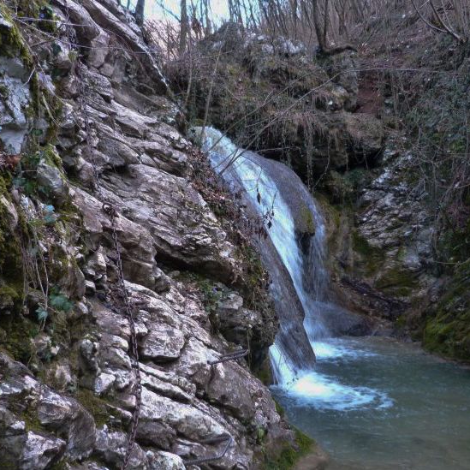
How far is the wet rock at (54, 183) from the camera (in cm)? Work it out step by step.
Edges: (37, 167), (68, 199)
Real size ~ 25.5 cm
Size in pixels = sqrt((68 - 37)**2 + (199 - 167)**2) = 45 px
Focal length ~ 500 px
Depth = focal length * real size / size in pixels = 500 * 25.5 / 45 = 283.3 cm
